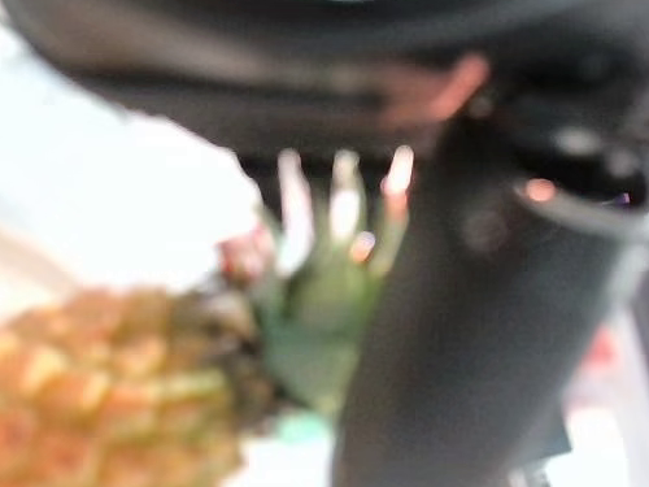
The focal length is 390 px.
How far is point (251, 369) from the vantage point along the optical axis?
11.6 cm

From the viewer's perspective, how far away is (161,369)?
105mm

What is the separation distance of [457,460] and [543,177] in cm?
4.9

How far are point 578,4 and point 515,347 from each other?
0.043m

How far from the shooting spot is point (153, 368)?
0.105 m

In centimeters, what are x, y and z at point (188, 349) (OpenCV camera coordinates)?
(-3.8, 3.0, 11.2)

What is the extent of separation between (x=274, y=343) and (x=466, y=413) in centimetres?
7.0

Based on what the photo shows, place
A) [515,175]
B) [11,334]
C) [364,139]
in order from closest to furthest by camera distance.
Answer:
[515,175] → [364,139] → [11,334]

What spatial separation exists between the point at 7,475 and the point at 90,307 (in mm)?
42

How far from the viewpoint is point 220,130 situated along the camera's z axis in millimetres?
75

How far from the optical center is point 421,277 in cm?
6.0

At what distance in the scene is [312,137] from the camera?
0.077 m

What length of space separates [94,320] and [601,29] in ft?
0.401

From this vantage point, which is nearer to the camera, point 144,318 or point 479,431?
point 479,431

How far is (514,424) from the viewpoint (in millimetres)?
58

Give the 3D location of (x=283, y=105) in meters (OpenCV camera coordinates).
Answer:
(-0.006, -0.021, 0.064)

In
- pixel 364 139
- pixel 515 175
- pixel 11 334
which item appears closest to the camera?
pixel 515 175

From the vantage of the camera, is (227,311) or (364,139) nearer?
(364,139)

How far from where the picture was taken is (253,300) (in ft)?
0.400

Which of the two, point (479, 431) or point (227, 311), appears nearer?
point (479, 431)

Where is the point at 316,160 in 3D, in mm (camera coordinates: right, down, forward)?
(-2, -19, 94)

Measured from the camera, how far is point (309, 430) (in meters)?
0.117

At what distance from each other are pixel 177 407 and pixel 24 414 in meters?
0.033
